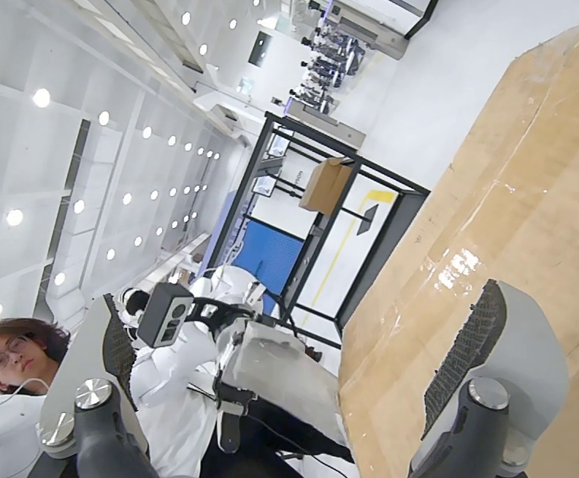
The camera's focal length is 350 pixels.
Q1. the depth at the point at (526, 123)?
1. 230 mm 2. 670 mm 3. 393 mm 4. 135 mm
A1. 1. 230 mm

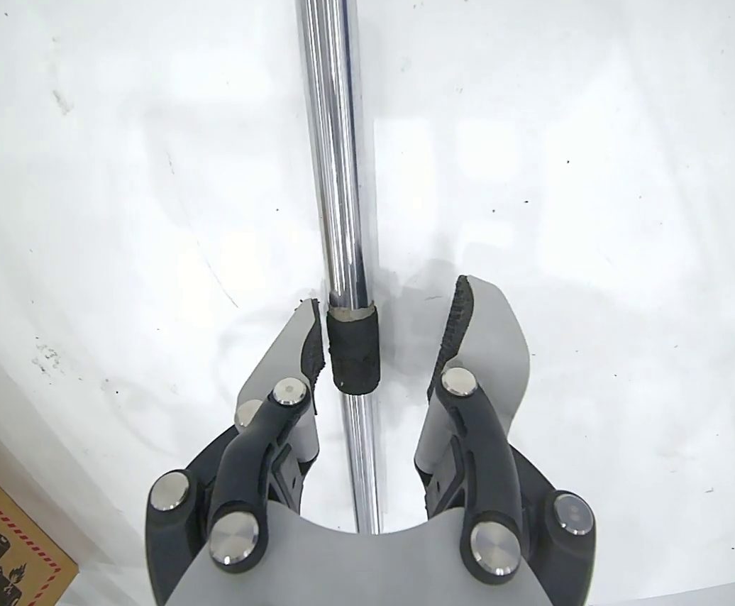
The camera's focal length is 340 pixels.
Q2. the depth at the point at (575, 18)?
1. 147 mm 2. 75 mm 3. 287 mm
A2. 2. 75 mm

